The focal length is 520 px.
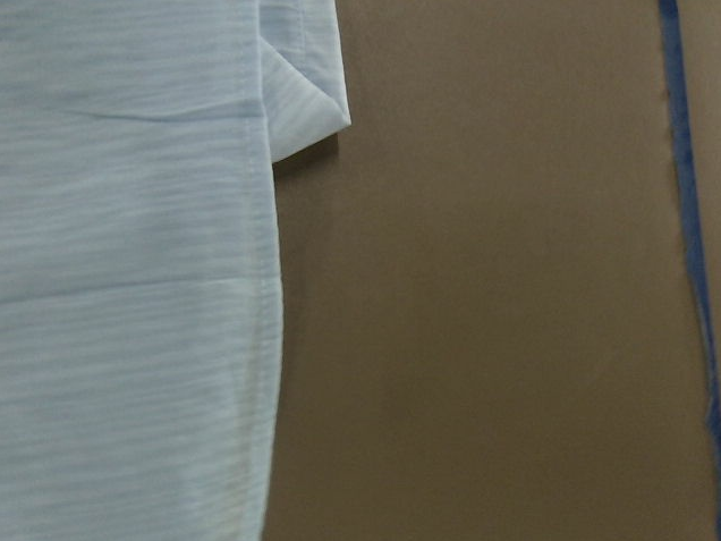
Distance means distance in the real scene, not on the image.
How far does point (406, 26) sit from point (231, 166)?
91 millimetres

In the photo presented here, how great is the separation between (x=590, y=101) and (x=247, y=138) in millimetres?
144

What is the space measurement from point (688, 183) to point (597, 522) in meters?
0.147

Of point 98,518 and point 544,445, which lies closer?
point 98,518

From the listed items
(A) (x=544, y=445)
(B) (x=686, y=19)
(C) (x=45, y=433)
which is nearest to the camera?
(C) (x=45, y=433)

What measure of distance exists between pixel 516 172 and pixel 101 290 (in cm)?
16.2

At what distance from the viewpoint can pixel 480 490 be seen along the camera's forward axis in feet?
0.655

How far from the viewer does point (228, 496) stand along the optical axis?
0.182 metres

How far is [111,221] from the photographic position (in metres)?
0.179

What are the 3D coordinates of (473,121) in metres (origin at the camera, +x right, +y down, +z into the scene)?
(0.046, -0.060, 0.211)

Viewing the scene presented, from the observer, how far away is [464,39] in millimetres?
213

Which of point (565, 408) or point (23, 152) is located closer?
point (23, 152)

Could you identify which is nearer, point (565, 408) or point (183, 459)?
point (183, 459)

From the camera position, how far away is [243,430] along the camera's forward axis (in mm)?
185

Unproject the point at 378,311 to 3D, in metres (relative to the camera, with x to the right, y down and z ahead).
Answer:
(0.007, 0.015, 0.198)

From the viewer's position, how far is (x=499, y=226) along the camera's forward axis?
210 millimetres

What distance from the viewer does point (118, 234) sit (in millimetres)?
179

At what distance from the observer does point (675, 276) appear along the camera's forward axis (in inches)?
8.74

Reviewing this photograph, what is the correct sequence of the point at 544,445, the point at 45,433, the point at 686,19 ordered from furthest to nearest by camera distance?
the point at 686,19
the point at 544,445
the point at 45,433

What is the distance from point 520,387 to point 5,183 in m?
0.200

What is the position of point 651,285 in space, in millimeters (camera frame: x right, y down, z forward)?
(122, 6, 220)

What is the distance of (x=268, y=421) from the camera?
18.7 centimetres

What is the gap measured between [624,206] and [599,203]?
12 millimetres
